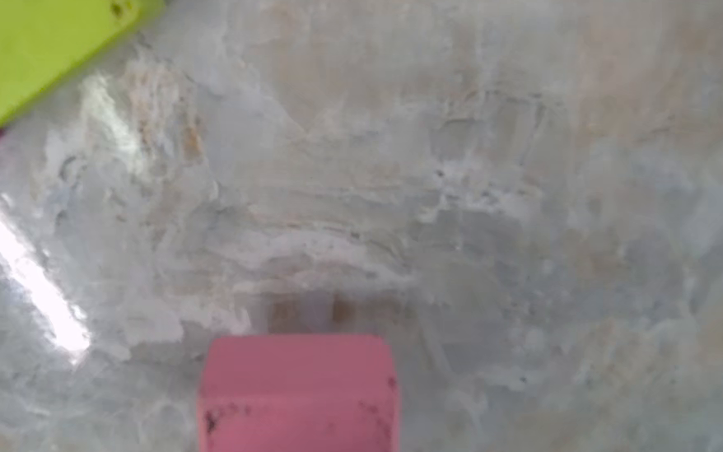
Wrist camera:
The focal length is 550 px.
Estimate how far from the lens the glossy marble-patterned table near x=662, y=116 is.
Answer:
10.0 cm
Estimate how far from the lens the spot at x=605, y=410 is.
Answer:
12.1 cm
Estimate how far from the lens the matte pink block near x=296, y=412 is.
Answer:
8.1 cm
